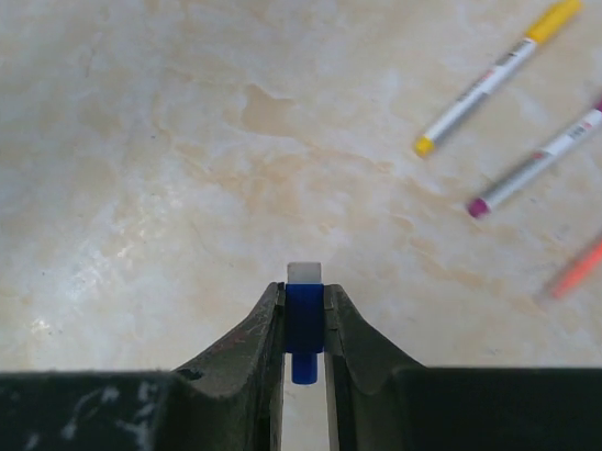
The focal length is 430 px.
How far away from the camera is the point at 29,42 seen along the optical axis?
27.6 cm

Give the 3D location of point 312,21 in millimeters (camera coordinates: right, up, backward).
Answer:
(8, 129, -274)

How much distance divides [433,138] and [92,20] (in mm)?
224

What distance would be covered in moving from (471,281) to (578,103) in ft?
0.43

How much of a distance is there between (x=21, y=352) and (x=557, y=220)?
0.31 metres

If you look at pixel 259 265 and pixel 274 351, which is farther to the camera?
pixel 259 265

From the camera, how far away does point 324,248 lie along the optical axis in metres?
0.24

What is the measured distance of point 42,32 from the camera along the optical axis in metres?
0.28

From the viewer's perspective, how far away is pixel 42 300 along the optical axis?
0.24 meters

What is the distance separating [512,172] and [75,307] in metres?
0.26

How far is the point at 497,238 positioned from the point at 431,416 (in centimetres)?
23.5

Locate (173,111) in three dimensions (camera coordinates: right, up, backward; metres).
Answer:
(-0.077, 0.069, -0.264)

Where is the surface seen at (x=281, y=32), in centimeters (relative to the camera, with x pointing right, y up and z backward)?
(-1.2, 12.1, -27.3)

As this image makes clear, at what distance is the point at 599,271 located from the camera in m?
0.24

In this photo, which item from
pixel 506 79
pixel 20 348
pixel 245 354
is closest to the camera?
pixel 245 354

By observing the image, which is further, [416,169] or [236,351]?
[416,169]

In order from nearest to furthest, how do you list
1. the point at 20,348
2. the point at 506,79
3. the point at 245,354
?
the point at 245,354
the point at 20,348
the point at 506,79

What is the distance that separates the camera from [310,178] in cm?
25.4

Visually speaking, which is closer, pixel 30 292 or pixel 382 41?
pixel 30 292

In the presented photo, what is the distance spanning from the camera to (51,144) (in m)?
0.26

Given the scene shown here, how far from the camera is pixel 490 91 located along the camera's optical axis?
9.95 inches

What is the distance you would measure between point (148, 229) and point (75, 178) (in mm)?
55

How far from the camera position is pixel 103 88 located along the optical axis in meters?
0.27
